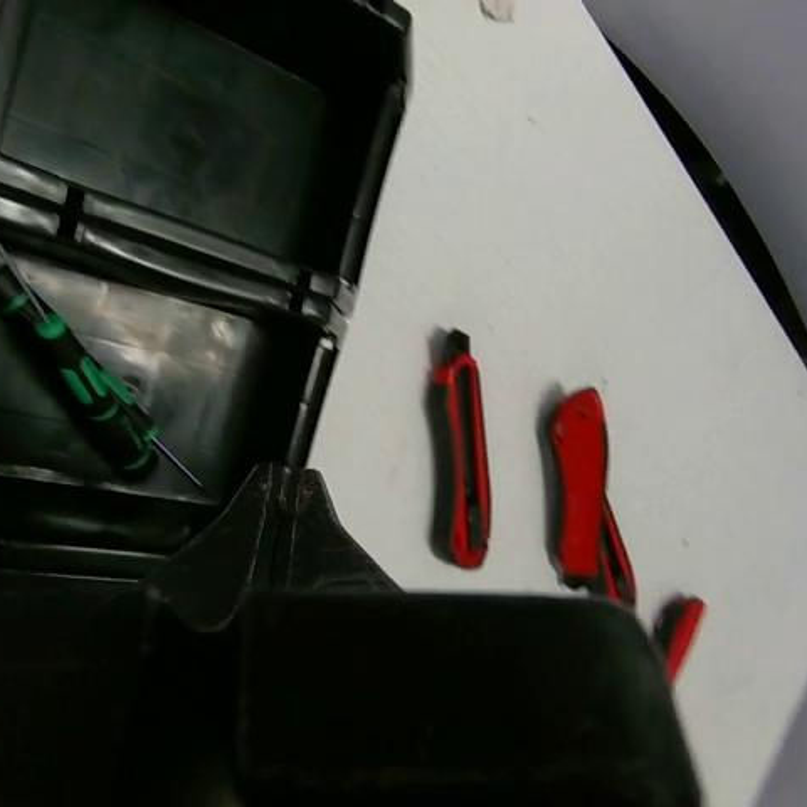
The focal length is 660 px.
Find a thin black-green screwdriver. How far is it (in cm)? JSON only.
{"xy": [118, 427], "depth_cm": 28.6}
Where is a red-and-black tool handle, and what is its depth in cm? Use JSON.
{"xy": [463, 533], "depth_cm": 41.8}
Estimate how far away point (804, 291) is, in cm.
60.5
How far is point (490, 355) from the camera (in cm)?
42.4
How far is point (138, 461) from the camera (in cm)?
30.1
